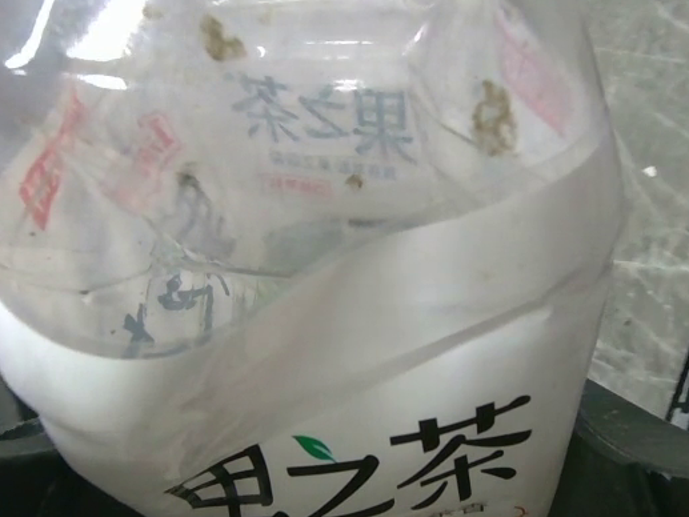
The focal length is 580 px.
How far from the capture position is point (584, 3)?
0.543 m

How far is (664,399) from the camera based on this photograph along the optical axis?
39.3 centimetres

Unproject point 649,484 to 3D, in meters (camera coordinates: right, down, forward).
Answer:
(0.029, 0.022, 0.052)

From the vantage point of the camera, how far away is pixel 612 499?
65 mm

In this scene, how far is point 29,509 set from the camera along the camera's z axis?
5.8 cm

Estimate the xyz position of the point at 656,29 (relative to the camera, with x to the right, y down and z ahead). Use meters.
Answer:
(0.291, -0.213, 0.507)

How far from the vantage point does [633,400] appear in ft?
1.312

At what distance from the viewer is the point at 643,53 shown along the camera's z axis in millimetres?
502

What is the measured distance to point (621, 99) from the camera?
492mm

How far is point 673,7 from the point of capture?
510mm

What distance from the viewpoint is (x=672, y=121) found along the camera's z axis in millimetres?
469
